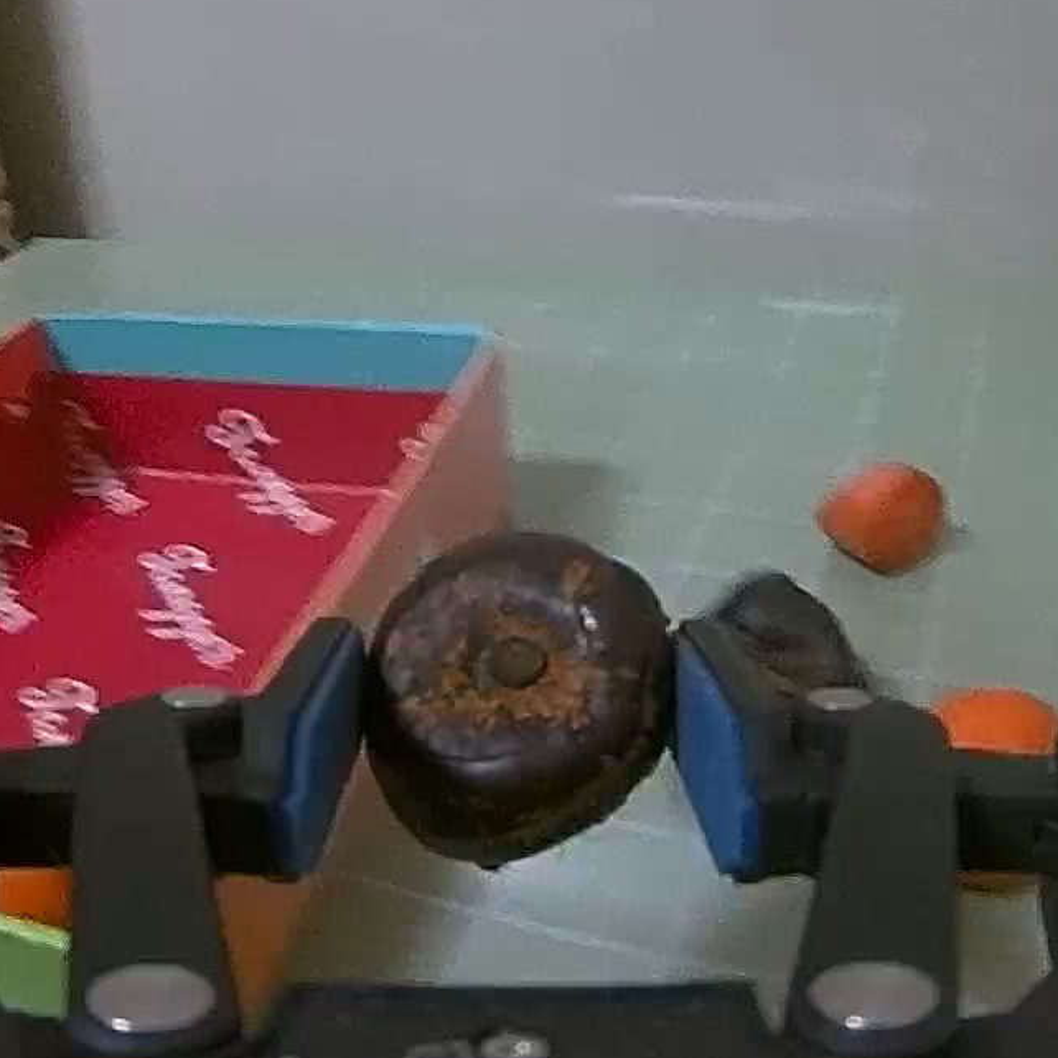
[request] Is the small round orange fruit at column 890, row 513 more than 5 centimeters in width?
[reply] no
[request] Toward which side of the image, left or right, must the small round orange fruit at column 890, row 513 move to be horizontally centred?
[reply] left
